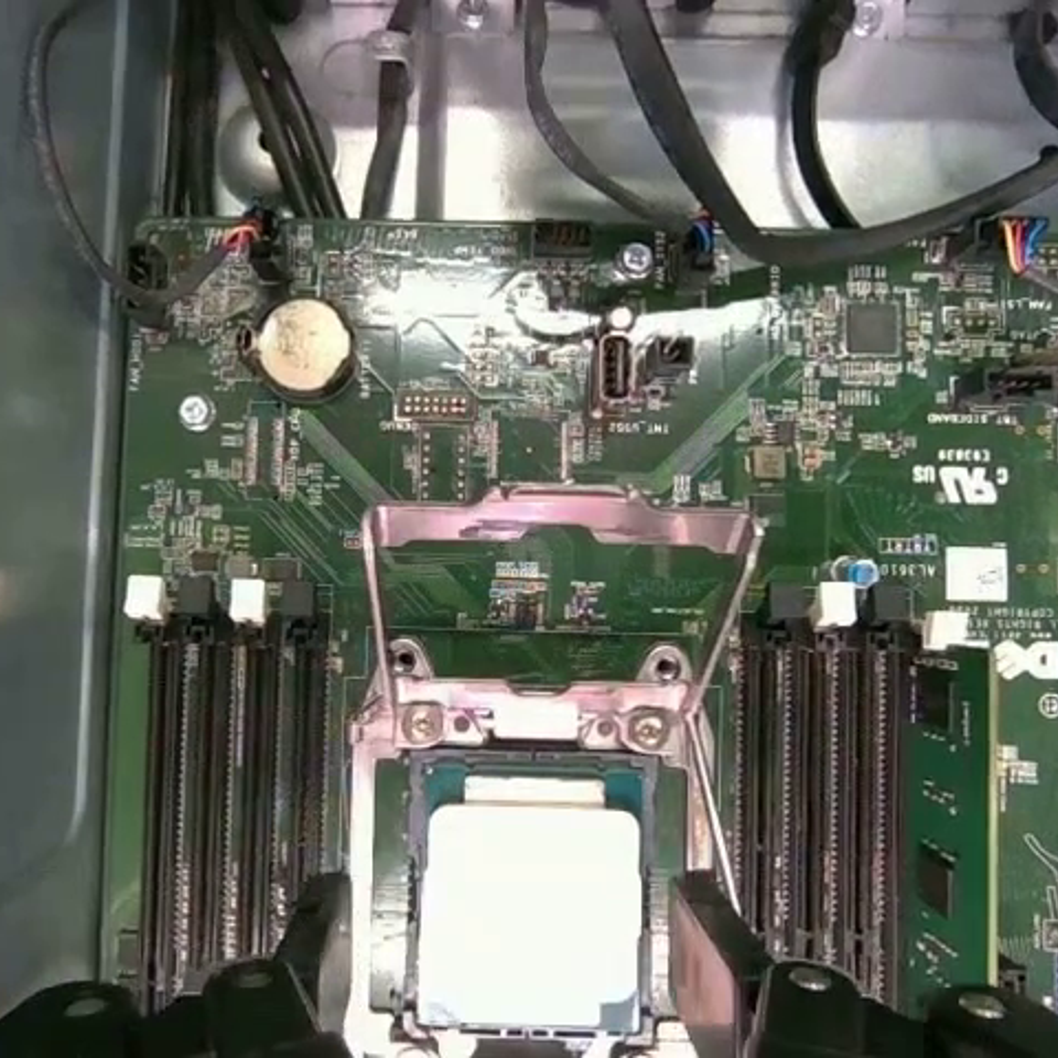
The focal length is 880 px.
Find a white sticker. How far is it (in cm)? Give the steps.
Location: (977, 571)
Opposite edges: (946, 574), (1006, 574)
Size in pixels = 1006 - 946 = 60 px
Actual size ~ 1.3 cm
Distance = focal length * actual size / size in pixels = 880 * 1.3 / 60 = 19.1 cm
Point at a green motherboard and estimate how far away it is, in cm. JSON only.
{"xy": [937, 430], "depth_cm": 18.8}
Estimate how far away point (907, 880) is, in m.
0.175
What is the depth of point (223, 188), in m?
0.210
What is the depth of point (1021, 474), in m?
0.187
